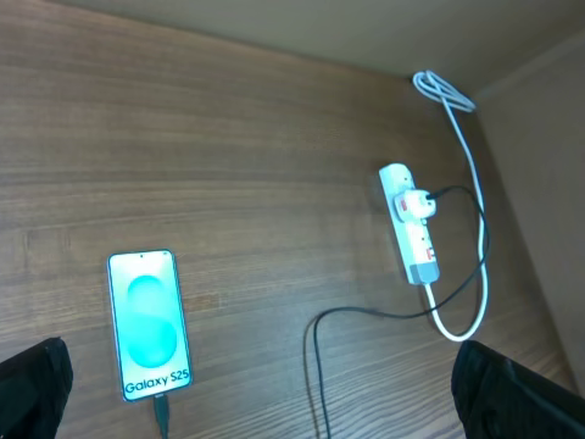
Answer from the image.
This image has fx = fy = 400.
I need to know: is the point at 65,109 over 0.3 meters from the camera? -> yes
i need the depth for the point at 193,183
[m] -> 0.484 meters
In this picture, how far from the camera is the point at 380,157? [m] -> 0.713 meters
